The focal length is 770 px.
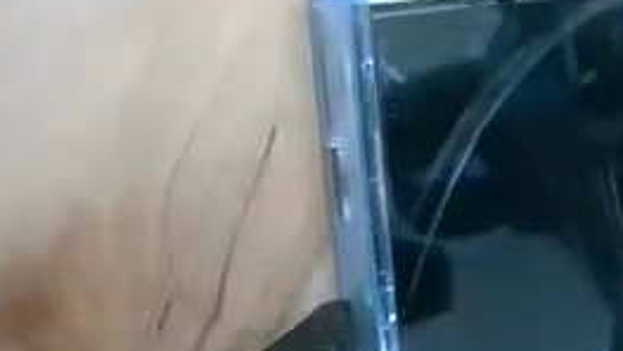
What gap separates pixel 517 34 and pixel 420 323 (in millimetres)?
49

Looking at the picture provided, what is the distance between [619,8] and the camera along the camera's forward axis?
0.134 m

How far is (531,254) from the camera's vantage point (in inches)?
5.09

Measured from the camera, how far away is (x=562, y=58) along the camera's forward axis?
0.423 ft

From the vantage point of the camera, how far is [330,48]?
109 millimetres

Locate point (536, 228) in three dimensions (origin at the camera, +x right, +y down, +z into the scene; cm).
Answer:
(3.9, 0.9, 12.9)

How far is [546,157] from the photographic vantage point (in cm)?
12.9

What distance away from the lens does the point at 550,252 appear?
0.430 feet

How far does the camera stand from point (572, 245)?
0.133 m

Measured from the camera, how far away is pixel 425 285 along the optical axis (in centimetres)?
11.8

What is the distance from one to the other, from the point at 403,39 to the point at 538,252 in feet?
0.150

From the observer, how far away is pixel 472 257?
0.123 metres

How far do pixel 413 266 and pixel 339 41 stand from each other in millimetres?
36

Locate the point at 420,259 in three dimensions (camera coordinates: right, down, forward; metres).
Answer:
(0.017, 0.013, 0.118)

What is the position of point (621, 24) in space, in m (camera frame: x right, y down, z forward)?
(0.057, -0.028, 0.134)
